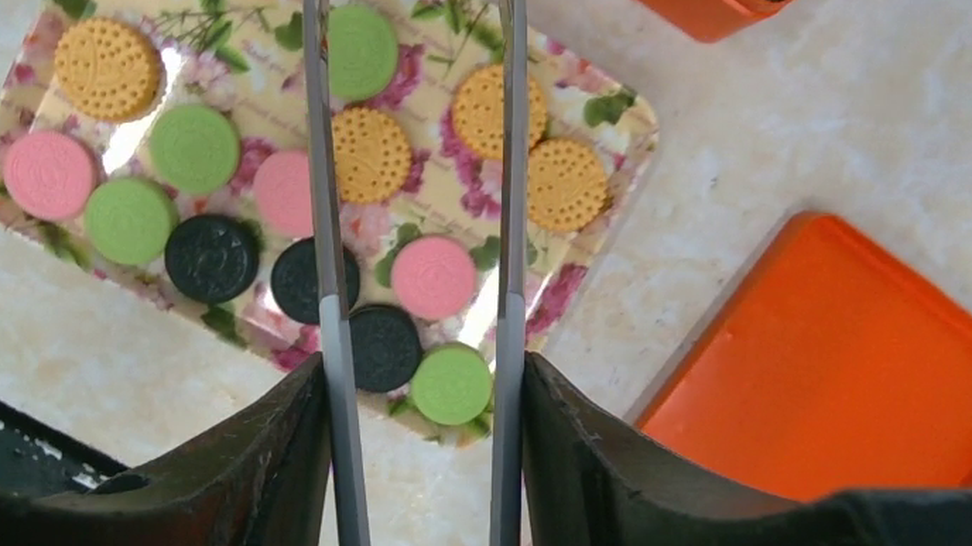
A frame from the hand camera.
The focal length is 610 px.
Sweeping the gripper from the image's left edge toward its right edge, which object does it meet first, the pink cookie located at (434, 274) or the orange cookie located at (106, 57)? the orange cookie
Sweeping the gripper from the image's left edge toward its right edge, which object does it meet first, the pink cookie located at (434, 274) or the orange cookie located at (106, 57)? the orange cookie
